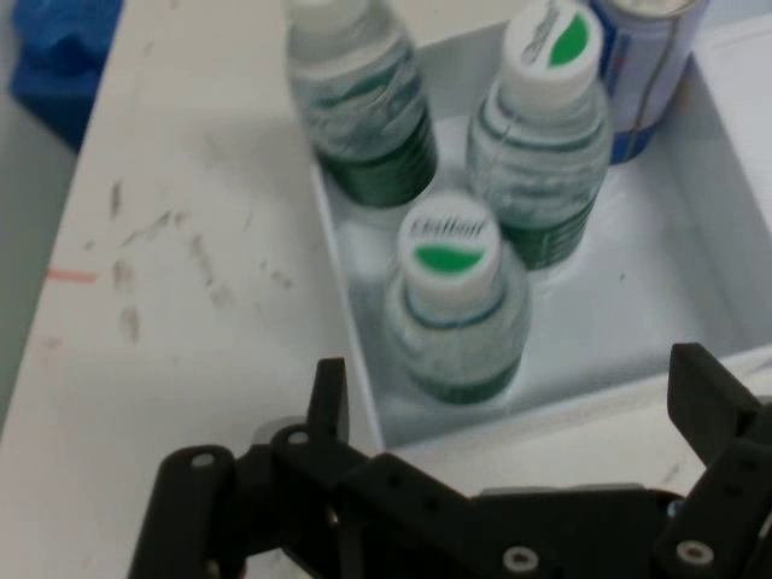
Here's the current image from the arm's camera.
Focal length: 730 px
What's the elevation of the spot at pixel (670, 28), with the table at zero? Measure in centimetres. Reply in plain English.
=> It's 12.8 centimetres up.
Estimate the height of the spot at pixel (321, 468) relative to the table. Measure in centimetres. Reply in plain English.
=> It's 27.5 centimetres up.
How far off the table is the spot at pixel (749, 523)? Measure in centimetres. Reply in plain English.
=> Its height is 29.2 centimetres.
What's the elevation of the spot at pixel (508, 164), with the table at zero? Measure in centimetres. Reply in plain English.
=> It's 14.3 centimetres up.
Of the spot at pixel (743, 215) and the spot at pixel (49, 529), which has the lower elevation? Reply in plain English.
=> It's the spot at pixel (49, 529).
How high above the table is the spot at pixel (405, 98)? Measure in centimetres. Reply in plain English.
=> It's 12.7 centimetres up.
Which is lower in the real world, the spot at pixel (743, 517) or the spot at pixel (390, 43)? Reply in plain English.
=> The spot at pixel (390, 43) is lower.
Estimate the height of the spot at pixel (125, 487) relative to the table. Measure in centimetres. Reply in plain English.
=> Its height is 0.0 centimetres.
